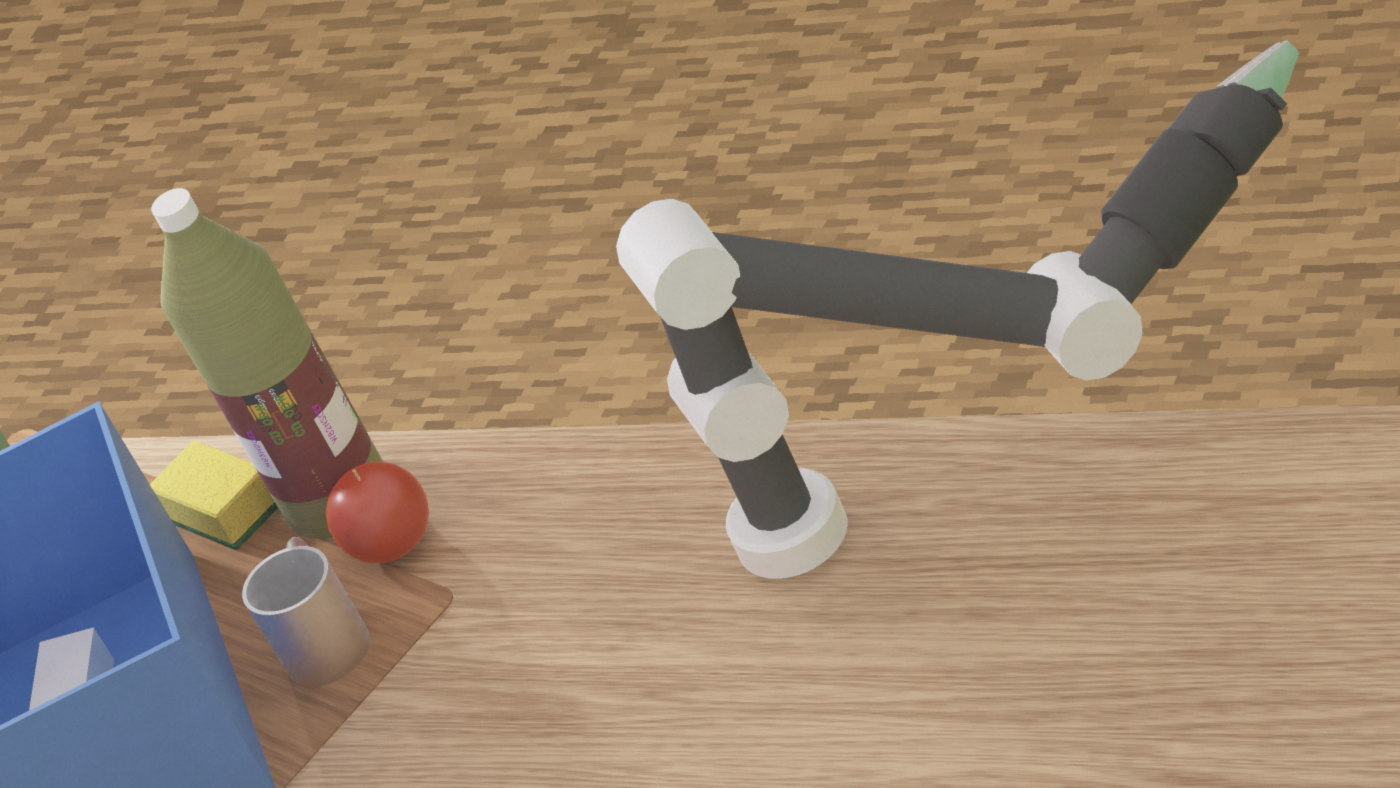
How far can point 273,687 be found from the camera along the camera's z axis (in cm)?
289.9

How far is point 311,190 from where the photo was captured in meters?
4.765

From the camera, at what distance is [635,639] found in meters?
2.804

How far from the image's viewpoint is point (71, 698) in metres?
2.704

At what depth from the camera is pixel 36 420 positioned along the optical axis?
15.145 ft

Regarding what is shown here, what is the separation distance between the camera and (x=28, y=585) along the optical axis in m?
3.006

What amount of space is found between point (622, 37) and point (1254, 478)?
85.77 inches

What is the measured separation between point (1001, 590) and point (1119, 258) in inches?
9.61

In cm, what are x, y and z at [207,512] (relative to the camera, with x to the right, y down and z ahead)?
(-37.9, 9.1, 301.3)

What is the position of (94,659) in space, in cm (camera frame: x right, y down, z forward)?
(-45.6, 20.0, 294.2)

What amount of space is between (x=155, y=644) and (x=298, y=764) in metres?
0.208

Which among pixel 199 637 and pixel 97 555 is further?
pixel 97 555

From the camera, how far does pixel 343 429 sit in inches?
116.59

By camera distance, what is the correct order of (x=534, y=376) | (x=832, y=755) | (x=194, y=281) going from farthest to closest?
(x=534, y=376) > (x=194, y=281) > (x=832, y=755)

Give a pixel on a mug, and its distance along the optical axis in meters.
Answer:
[306, 615], 2.838 meters

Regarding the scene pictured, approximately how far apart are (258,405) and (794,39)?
184.2 centimetres

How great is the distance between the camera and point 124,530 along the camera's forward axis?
3005 mm

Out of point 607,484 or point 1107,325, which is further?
point 607,484
